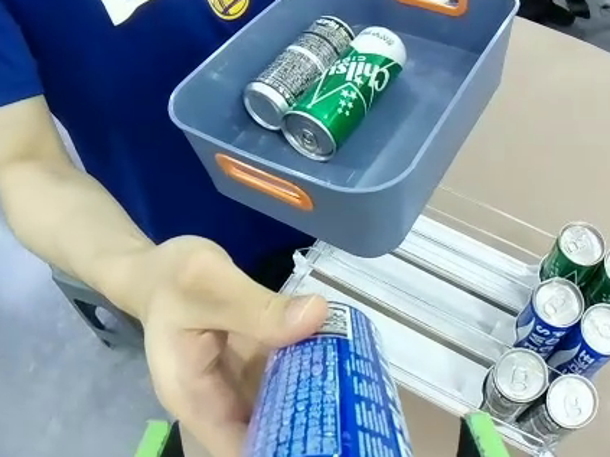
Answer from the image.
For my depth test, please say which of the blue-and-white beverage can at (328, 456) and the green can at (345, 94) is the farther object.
The green can sits farther back.
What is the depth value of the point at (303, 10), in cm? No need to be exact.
46 centimetres or so.
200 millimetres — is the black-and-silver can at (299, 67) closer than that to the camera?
no
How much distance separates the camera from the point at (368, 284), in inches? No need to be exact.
Close to 25 inches.
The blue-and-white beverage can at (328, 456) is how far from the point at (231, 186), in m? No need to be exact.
Roughly 0.30 metres in a straight line.
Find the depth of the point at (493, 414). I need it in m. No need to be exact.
Approximately 0.49 metres.
